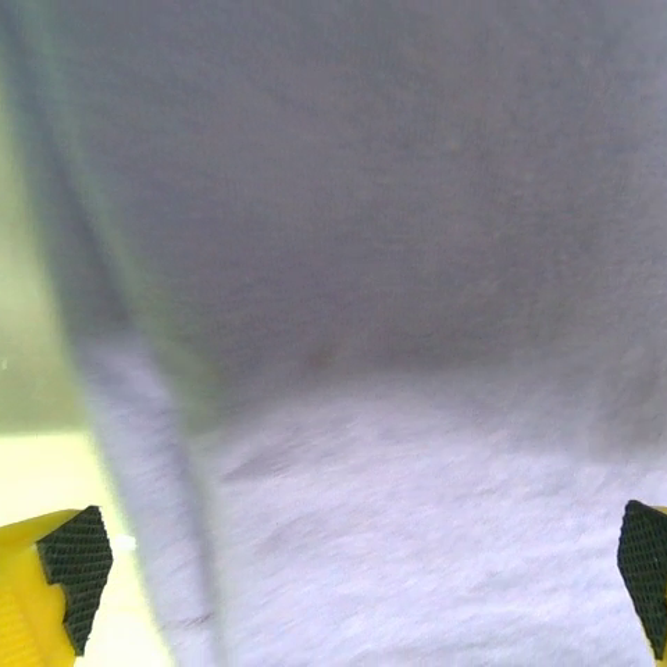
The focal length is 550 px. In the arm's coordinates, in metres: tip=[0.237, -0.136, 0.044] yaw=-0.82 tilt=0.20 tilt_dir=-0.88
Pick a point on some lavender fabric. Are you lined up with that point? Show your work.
Lavender fabric: pixel (463, 278)
Where the gripper would land: (334, 437)
Error right in the picture ≈ 0.026 m
Error up in the picture ≈ 0.036 m
Picture right, in the arm's axes = (cos(yaw), sin(yaw)) = (cos(-0.82), sin(-0.82)) = (0.682, -0.731)
Picture up, in the arm's axes = (-sin(yaw), cos(yaw)) = (0.731, 0.682)
Move = error right × picture right + error up × picture up = 0.026 × (0.682, -0.731) + 0.036 × (0.731, 0.682) = (0.044, 0.006) m
Target = tip + move = (0.237, -0.136) + (0.044, 0.006) = (0.281, -0.130) m
Length of the move = √(0.044² + 0.006²) = 0.044 m
Lined up (within 0.02 m)? 0.044 ≥ 0.02, so no
